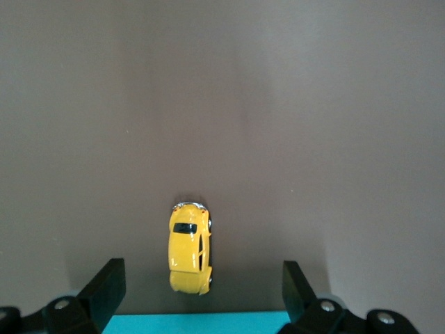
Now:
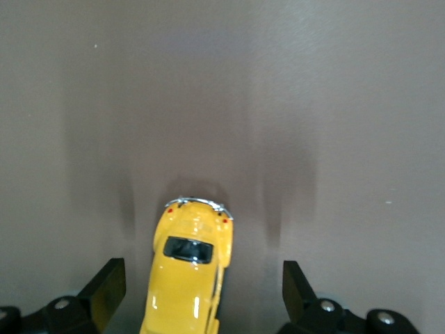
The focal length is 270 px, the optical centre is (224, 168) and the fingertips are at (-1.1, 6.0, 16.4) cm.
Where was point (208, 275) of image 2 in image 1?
[196, 239]
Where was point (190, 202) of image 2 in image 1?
[185, 205]
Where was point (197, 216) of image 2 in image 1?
[188, 211]
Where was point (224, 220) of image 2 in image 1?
[202, 212]
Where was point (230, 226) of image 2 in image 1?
[206, 214]
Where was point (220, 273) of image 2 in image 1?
[203, 238]
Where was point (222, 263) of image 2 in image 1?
[204, 233]
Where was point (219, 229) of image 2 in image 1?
[200, 216]
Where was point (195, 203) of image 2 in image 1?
[188, 205]
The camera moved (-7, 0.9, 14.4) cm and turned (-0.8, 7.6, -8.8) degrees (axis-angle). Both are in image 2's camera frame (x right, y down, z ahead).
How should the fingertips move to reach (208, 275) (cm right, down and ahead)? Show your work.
Same point in image 1: (196, 239)
Lens distortion: small
With the camera's turn undone = (196, 239) rotated by (0.8, -7.6, 8.8) degrees = (149, 229)
Disparity in x = 149 - 208 = -59 px
Pixels from centre = 149 - 224 = -75 px
Depth = (focal length * move right - pixels from centre * move ahead) / disparity = (270 * (-7) - (-75) * 14.4) / (-59) = (-1890 - (-1080)) / (-59) = -810 / (-59) = 13.7 cm
Right of the camera = (x - centre x) * depth / focal length = (208 - 224) * 13.7 / 270 = -0.8 cm
Down from the camera = (y - centre y) * depth / focal length = (275 - 168) * 13.7 / 270 = 5.4 cm
Offset = (right, down, depth) - fingertips = (-0.8, 5.4, 13.7) - (-1.1, 6.0, 16.4) = (0.3, -0.6, -2.7) cm
If I closed now, would that point be between the fingertips? maybe
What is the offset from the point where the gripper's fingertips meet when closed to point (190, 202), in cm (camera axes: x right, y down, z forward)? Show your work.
Same point in image 1: (185, 205)
Lens distortion: small
With the camera's turn undone = (185, 205) rotated by (0.8, -7.6, 8.8) degrees = (143, 193)
Disparity in x = 143 - 190 = -47 px
Pixels from centre = 143 - 224 = -81 px
Depth = (focal length * move right - pixels from centre * move ahead) / disparity = (270 * (-7) - (-81) * 14.4) / (-47) = (-1890 - (-1166.4)) / (-47) = -723.6 / (-47) = 15.4 cm
Right of the camera = (x - centre x) * depth / focal length = (190 - 224) * 15.4 / 270 = -1.9 cm
Down from the camera = (y - centre y) * depth / focal length = (202 - 168) * 15.4 / 270 = 1.9 cm
Offset = (right, down, depth) - fingertips = (-1.9, 1.9, 15.4) - (-1.1, 6.0, 16.4) = (-0.8, -4.1, -1.0) cm
If I closed now, would that point be between the fingertips? no
